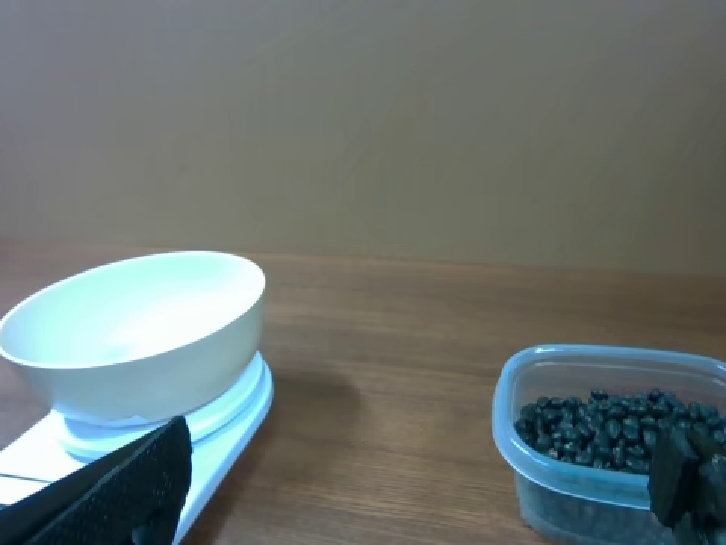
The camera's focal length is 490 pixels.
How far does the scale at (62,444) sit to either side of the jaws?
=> 0.244 m to the left
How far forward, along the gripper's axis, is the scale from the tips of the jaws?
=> Approximately 0.172 m
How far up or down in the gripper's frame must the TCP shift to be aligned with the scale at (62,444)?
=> 0.167 m down
